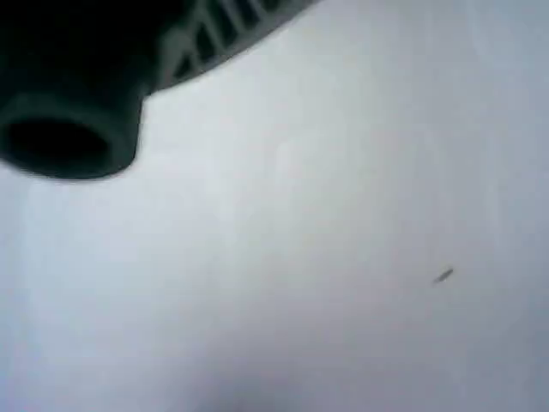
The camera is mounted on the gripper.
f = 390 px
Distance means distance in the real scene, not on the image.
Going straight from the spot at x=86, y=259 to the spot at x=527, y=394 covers 12.0 inches.
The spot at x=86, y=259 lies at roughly 10.3 inches from the camera.
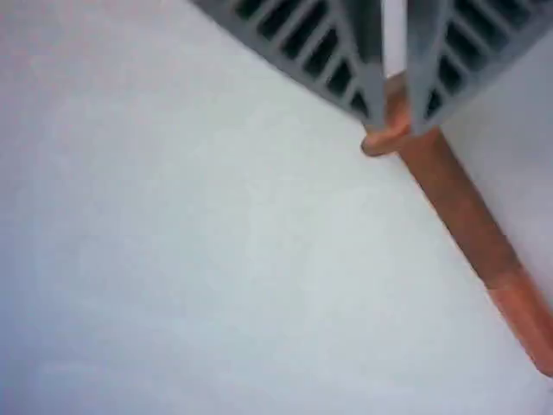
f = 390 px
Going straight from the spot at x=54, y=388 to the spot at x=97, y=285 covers 1.6 inches.
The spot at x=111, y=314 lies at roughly 6.3 inches from the camera.
